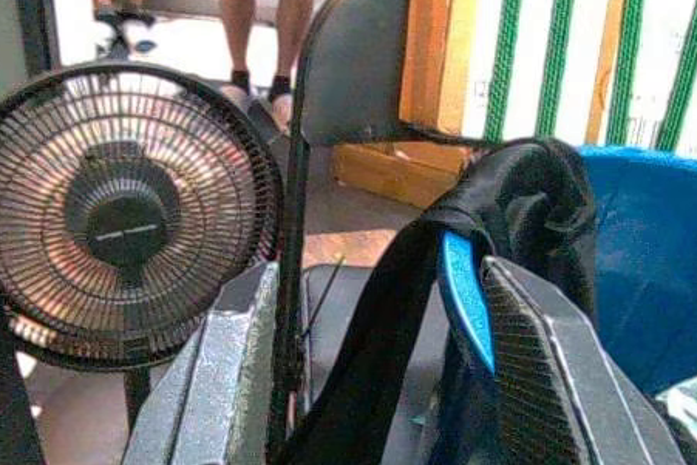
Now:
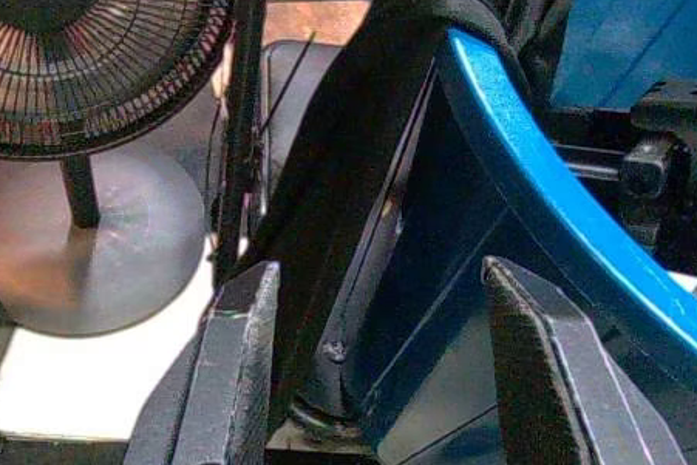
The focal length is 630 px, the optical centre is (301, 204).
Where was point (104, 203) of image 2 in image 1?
hidden
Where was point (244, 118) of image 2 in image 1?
[289, 327]
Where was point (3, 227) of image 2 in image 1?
[65, 444]
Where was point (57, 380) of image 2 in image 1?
out of view
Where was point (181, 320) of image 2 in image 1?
out of view
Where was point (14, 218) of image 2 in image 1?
[75, 435]
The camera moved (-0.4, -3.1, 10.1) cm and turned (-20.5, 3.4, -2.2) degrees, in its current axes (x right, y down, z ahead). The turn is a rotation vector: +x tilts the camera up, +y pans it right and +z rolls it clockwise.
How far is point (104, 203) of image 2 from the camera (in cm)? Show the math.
Match in image 1: hidden, so can't triangulate
Depth ≈ 84.3 cm
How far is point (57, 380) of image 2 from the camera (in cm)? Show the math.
Match in image 1: out of view, so can't triangulate
Depth ≈ 74.6 cm
